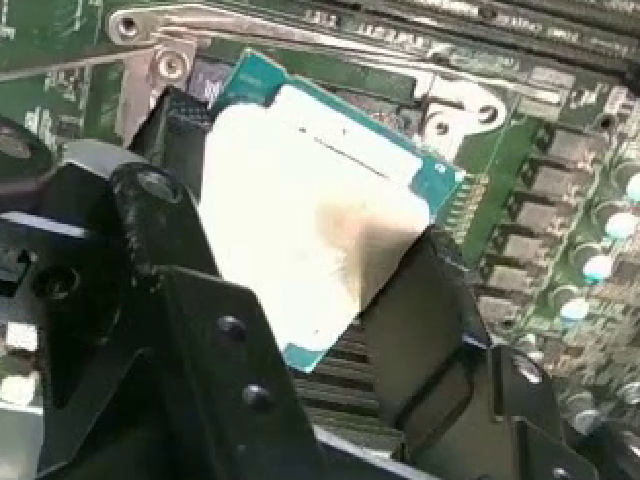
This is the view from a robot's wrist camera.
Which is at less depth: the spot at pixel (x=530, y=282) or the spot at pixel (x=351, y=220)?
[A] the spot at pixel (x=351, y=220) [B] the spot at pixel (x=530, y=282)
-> [A] the spot at pixel (x=351, y=220)
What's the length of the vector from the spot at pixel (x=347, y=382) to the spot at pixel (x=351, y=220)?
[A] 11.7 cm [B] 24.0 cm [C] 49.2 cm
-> [A] 11.7 cm
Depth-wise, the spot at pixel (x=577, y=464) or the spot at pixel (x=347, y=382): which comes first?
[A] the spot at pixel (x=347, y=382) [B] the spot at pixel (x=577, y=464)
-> [B] the spot at pixel (x=577, y=464)
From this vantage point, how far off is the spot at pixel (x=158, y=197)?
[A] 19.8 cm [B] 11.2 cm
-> [B] 11.2 cm
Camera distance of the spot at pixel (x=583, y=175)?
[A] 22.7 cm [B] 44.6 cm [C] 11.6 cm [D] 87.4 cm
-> [A] 22.7 cm
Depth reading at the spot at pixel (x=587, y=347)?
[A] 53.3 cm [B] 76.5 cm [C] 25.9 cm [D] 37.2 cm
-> [C] 25.9 cm
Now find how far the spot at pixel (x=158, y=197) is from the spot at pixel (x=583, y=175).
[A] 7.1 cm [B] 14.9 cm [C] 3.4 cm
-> [B] 14.9 cm
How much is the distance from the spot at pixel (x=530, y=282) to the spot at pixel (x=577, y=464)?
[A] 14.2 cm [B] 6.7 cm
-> [A] 14.2 cm
